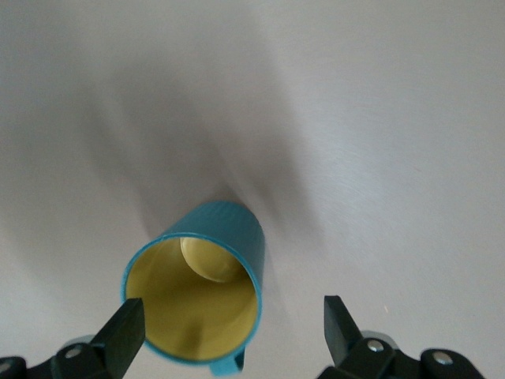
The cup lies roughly 8.5cm from the fingertips.
